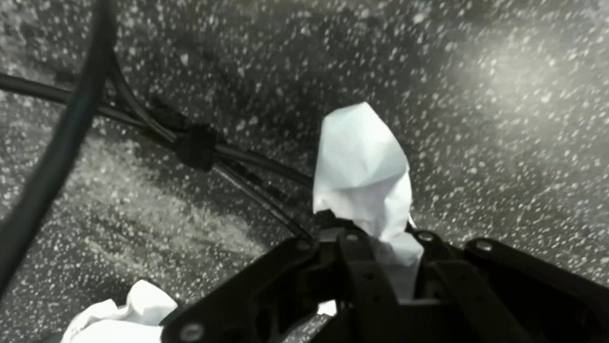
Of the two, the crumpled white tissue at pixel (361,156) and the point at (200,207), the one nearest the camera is the crumpled white tissue at pixel (361,156).
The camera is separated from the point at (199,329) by 8 cm.
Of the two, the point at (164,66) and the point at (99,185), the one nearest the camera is the point at (164,66).
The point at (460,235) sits 19 cm from the camera.
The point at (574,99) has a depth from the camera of 15 cm.
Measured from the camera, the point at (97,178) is 18 cm away.
